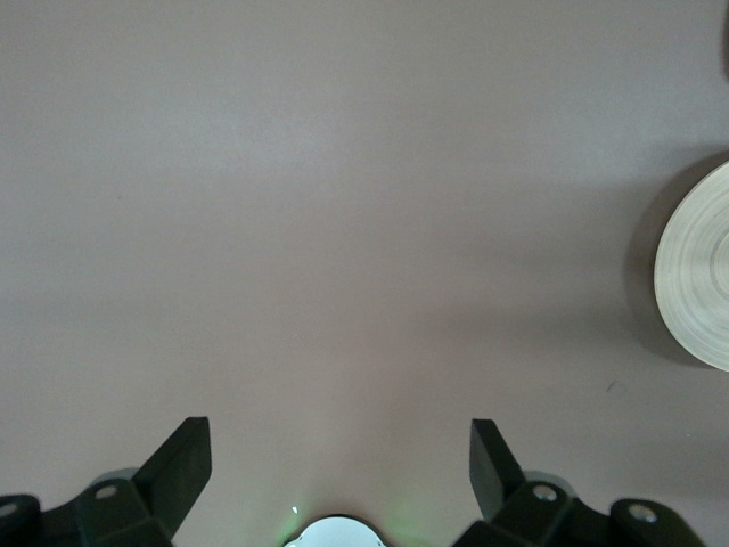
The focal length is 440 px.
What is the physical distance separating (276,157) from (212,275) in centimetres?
18.9

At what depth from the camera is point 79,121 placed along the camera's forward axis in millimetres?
596

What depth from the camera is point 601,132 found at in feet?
1.836

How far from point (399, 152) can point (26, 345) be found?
0.631 m

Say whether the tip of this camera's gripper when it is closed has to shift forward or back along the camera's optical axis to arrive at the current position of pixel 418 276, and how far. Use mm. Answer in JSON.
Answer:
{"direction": "forward", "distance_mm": 447}

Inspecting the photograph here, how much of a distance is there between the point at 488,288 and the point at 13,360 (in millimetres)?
725

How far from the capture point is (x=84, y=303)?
25.58 inches

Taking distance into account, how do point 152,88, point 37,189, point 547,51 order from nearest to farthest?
point 547,51, point 152,88, point 37,189

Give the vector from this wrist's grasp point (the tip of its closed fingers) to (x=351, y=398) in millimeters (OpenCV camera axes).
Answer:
(-14, 115, 490)

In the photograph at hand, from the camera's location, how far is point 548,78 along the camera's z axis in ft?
1.804

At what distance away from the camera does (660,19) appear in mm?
530

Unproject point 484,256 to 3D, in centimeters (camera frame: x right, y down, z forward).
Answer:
(15.8, -2.9, 60.0)

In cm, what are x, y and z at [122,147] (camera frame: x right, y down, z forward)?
(-33.6, -17.9, 60.0)

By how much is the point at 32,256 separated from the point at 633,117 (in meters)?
0.850

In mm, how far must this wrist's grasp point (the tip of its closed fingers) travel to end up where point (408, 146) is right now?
478

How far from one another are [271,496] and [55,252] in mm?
492

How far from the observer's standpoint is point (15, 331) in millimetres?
665

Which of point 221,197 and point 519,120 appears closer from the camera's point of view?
point 519,120

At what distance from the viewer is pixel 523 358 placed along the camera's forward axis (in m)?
0.627

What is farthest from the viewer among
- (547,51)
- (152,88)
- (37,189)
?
(37,189)

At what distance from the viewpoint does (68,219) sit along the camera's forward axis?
0.625 metres

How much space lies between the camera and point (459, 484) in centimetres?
67.3

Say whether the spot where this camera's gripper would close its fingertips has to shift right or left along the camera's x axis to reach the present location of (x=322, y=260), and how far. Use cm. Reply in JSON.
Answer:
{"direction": "left", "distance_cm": 5.2}

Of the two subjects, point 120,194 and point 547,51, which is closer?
point 547,51

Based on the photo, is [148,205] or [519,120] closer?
[519,120]

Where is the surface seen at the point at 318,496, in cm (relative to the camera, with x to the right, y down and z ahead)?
(-7.8, 34.3, 69.2)

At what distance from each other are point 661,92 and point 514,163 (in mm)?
196
